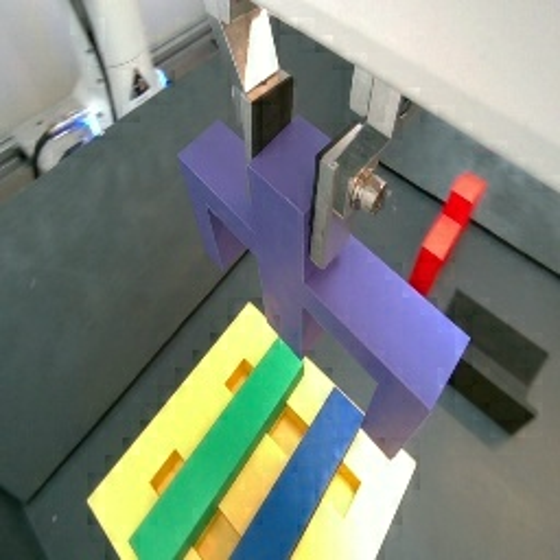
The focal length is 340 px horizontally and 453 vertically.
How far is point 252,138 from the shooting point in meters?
0.141

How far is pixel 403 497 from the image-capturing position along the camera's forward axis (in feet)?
1.240

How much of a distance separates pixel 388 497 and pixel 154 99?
1.465 feet

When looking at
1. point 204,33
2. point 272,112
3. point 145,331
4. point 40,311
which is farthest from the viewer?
point 204,33

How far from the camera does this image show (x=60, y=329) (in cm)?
38.8

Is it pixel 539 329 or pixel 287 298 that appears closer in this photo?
pixel 287 298

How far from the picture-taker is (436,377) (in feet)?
0.454

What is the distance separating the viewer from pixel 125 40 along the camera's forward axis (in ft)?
1.632

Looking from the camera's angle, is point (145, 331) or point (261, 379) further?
point (145, 331)

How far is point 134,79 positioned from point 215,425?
42.8 centimetres

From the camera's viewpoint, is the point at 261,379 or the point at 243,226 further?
the point at 261,379

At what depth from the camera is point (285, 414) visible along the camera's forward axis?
390mm

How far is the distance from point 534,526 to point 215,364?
0.370 metres

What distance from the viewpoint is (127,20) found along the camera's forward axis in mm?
491

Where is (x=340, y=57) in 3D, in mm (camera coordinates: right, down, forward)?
(128, -322, 652)

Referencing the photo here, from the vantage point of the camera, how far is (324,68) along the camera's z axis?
628 mm

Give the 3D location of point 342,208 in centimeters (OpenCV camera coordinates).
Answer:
(2.4, -1.9, 11.9)

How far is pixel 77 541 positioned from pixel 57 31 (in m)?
0.725

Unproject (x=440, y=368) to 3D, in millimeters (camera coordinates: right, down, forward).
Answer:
(69, 27, 140)

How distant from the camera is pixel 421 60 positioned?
64 millimetres

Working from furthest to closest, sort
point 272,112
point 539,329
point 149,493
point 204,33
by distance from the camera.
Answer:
point 204,33, point 539,329, point 149,493, point 272,112

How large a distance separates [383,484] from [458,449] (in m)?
0.130

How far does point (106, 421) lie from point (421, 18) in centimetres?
45.6
